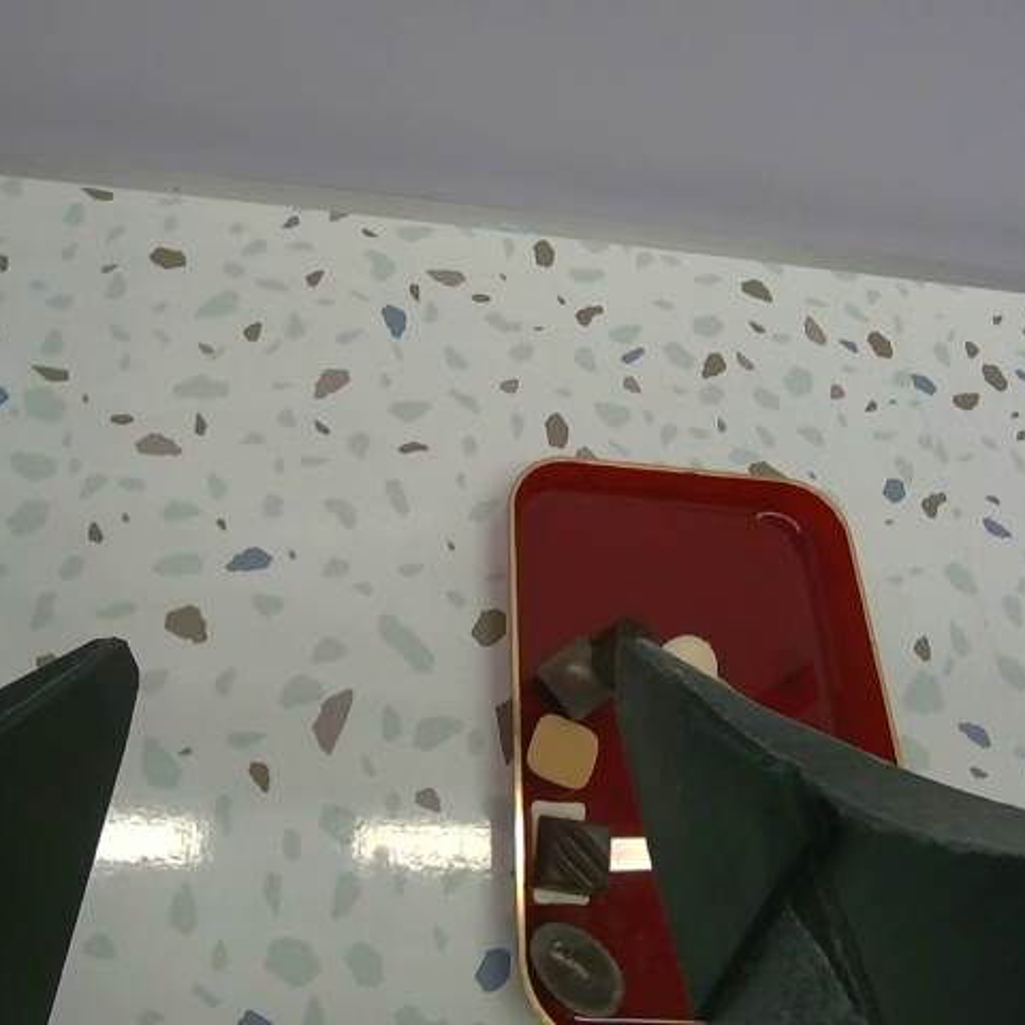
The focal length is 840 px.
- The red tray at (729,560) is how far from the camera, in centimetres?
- 40.4 centimetres
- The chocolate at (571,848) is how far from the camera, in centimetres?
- 30.9 centimetres
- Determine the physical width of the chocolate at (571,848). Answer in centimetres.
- 2.7 centimetres
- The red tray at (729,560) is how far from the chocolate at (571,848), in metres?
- 0.169 metres
